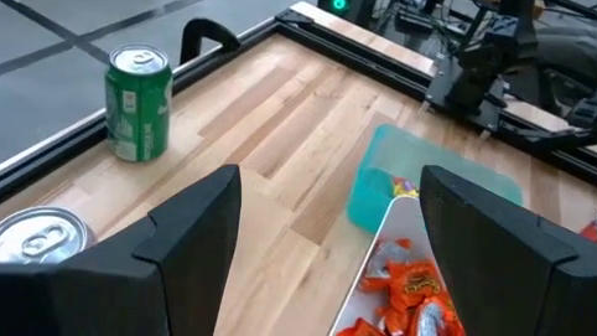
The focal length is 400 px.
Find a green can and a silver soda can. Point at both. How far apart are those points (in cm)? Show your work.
Green can: pixel (138, 77), depth ≈ 37.9 cm
Silver soda can: pixel (41, 236), depth ≈ 23.8 cm
Gap in the image plane ≈ 10.8 cm
Depth gap = 37.9 − 23.8 = 14.1 cm
Distance = √(gap in the image plane² + depth gap²) = √(10.8² + 14.1²) = 17.8 cm
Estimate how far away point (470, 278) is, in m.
0.083
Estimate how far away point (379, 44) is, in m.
0.843
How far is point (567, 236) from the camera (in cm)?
6.9
